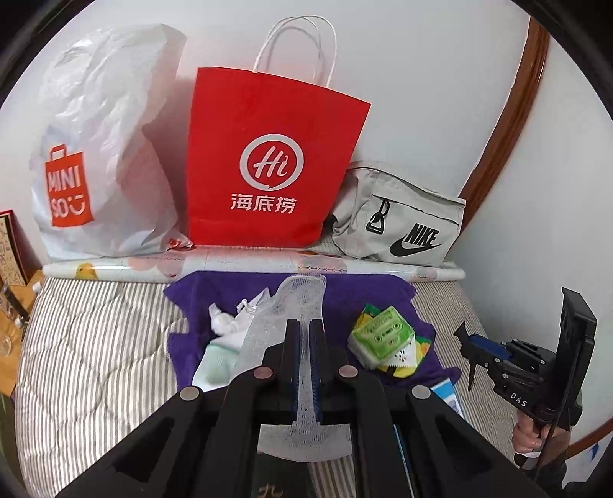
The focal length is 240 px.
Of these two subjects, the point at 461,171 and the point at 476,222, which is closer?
the point at 461,171

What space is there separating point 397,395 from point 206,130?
0.306 m

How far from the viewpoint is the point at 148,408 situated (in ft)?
0.597

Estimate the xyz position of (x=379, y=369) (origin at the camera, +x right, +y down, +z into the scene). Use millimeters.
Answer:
(102, 139, 282)

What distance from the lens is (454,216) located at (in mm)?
456

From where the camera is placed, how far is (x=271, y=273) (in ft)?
1.064

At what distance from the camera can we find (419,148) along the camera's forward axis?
0.451 meters

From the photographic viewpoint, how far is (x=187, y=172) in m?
0.273

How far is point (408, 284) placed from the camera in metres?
0.393

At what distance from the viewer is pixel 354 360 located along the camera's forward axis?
0.953 feet

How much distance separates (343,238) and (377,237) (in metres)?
0.065

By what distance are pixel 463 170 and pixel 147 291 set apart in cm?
79.6

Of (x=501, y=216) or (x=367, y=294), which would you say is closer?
(x=367, y=294)

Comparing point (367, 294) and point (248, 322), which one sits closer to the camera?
point (248, 322)

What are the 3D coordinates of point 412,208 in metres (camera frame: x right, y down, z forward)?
(0.207, -0.108, 0.402)

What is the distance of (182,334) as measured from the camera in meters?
0.217

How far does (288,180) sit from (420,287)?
1.180ft

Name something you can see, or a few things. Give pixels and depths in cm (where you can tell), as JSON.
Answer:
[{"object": "purple towel", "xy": [360, 299], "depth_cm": 37.1}, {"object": "paper roll", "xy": [249, 264], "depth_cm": 32.1}, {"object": "green tissue pack", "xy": [383, 337], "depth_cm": 26.7}, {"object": "white MINISO bag", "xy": [100, 153]}, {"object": "white mesh foam sleeve", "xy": [303, 299]}, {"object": "red paper bag", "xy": [268, 169], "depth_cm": 29.5}]
